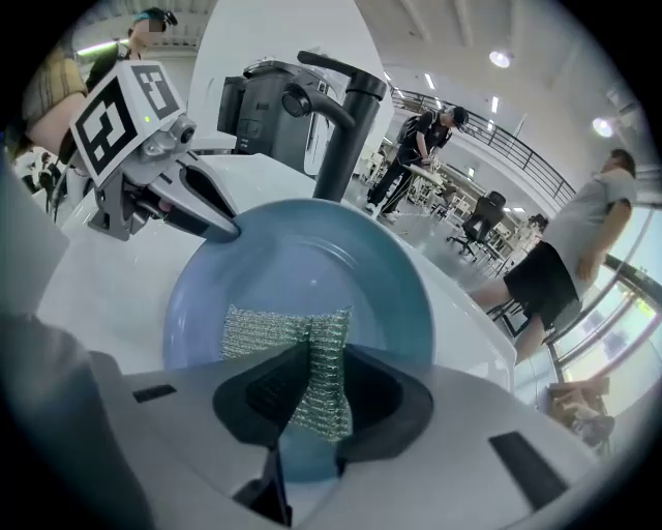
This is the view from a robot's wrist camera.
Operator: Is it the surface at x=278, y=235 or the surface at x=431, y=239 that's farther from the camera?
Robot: the surface at x=431, y=239
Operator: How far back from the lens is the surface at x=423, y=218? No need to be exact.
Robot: about 2.9 meters
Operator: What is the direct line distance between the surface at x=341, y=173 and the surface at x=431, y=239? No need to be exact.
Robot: about 2.4 meters
